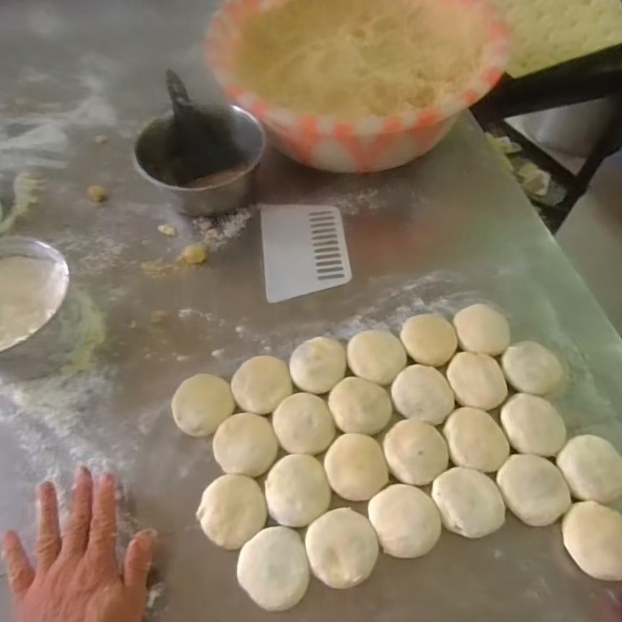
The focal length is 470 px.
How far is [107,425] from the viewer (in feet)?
1.74

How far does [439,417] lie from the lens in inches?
19.89

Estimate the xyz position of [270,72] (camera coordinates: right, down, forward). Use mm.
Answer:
(-60, -352, 703)

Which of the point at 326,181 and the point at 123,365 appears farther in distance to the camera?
the point at 326,181

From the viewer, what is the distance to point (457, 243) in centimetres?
65.4

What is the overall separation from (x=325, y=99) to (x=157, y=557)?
1.990 ft

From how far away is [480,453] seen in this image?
1.582 feet

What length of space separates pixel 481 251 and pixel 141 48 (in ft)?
2.49

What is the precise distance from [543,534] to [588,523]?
0.04 meters

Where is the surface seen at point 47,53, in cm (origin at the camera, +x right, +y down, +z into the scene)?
(-50.9, -49.8, 91.7)

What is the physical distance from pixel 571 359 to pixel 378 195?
1.114ft

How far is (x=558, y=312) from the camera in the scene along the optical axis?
591mm

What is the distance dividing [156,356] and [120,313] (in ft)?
0.27

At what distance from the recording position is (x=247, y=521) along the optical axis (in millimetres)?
460

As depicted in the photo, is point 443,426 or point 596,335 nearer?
point 443,426

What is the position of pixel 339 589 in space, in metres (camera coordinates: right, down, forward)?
(0.025, 0.252, 0.431)

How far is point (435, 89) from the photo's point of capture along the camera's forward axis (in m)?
0.67

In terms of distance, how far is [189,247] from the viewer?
25.60 inches

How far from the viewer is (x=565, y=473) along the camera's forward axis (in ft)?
1.55

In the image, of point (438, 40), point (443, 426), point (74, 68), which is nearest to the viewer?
point (443, 426)

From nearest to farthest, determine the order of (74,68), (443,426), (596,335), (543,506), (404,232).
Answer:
(543,506)
(443,426)
(596,335)
(404,232)
(74,68)

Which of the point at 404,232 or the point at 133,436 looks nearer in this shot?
the point at 133,436

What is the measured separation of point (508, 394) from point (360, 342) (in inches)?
6.75
